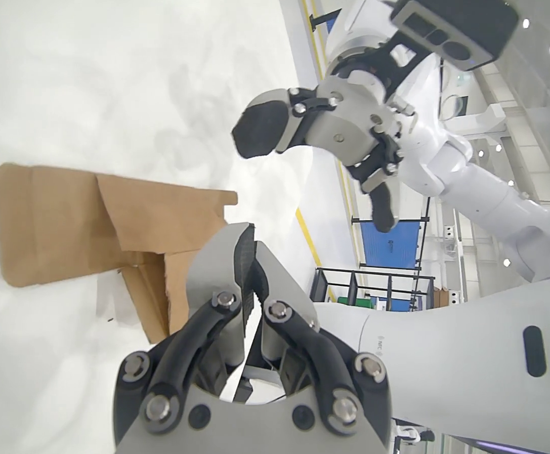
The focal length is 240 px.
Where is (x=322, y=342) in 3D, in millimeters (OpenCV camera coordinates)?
(15, 37, 77)

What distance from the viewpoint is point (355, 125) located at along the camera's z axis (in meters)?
0.203

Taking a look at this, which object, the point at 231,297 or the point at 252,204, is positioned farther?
the point at 252,204

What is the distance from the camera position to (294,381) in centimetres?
7.9

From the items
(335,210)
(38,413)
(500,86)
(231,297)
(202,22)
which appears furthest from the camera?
(500,86)

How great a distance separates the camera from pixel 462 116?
15.816 feet

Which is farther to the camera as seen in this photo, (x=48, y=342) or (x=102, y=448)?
(x=102, y=448)

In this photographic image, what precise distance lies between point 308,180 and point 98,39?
7.701 feet

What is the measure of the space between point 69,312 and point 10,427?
0.265 ft

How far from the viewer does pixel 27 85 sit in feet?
0.458

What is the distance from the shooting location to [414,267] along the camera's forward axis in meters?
4.045

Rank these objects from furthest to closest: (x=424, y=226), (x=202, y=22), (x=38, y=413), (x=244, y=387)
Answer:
(x=424, y=226) → (x=244, y=387) → (x=202, y=22) → (x=38, y=413)

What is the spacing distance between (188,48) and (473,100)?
6.337 m

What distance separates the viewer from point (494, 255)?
14.548 feet

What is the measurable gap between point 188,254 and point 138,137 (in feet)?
0.387

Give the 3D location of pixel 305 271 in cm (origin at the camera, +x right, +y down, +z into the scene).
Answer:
(29.6, 43.7, 238.7)

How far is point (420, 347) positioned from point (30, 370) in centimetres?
52.9

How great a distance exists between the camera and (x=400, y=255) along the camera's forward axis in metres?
4.063

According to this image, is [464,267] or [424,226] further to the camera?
[464,267]

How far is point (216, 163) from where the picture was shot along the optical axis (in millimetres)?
325

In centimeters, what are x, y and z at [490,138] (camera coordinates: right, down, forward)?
(406.1, -166.5, 475.6)

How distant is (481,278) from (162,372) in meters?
5.903

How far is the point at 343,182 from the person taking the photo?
370.5 cm
